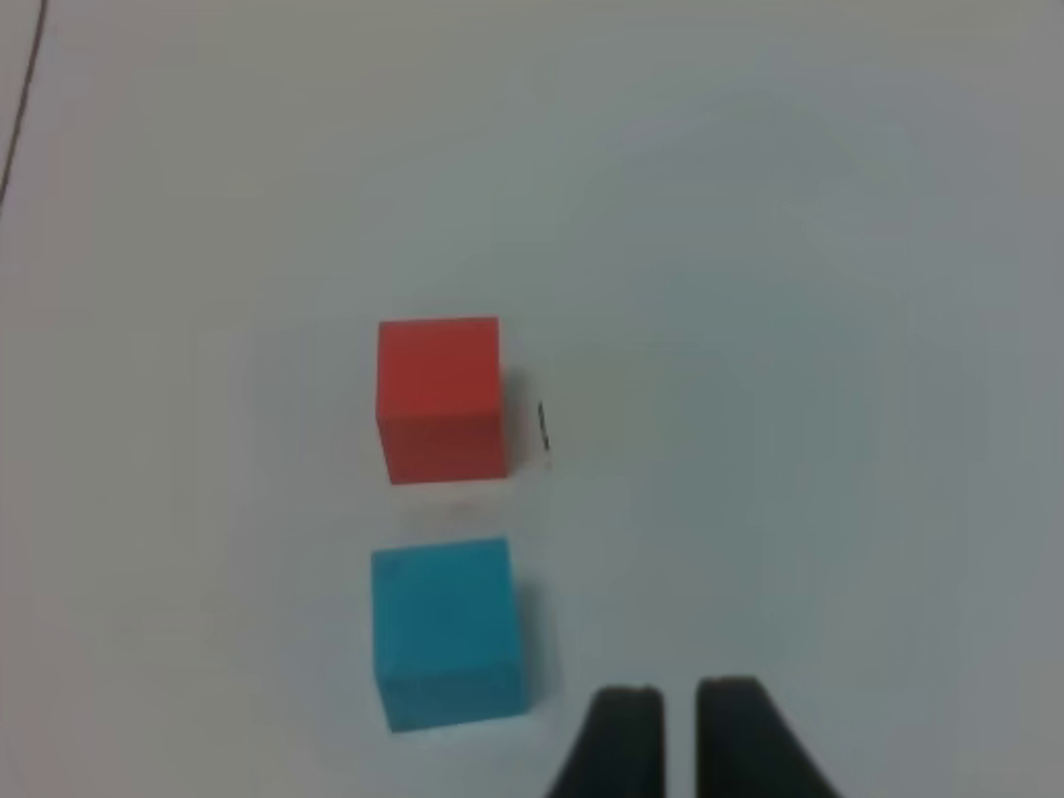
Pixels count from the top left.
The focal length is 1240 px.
For this image, determine the depth of the small red matte cube near (442, 399).

39.1 cm

Looking at the small light-blue matte cube near (448, 634), how wide is it?

4.1 cm

What is the distance between the camera and the small light-blue matte cube near (448, 634)?

34.6 cm

